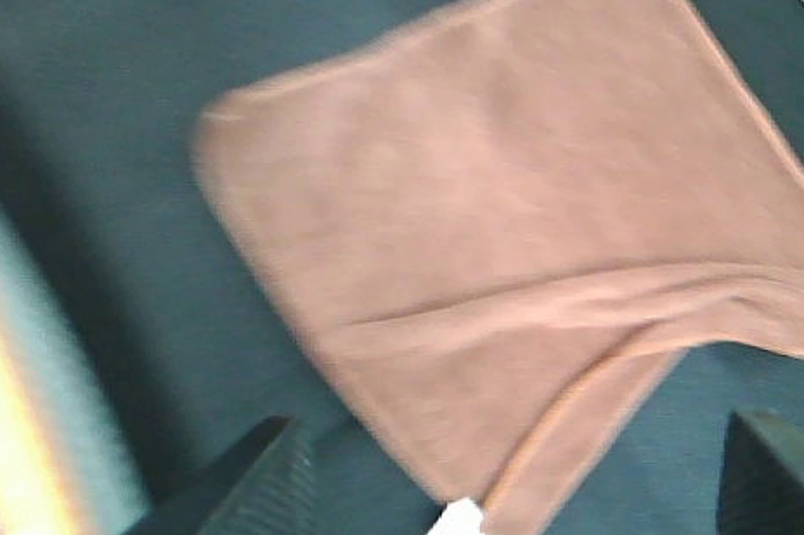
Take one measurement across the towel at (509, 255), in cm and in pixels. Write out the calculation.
Real size ≈ 32.4 cm
Endpoints: (310, 358), (770, 120)
Size in the image = √((770 - 310)² + (358 - 120)²) = 518 px
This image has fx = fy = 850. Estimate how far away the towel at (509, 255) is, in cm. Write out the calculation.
Distance = focal length · real size / size in the image = 850 · 32.4 / 518 = 53.2 cm
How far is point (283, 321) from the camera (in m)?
0.474
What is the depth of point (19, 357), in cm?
40.0
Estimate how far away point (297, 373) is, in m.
0.468
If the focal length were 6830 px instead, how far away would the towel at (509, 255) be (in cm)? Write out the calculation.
Distance = focal length · real size / size in the image = 6830 · 32.4 / 518 = 427.2 cm
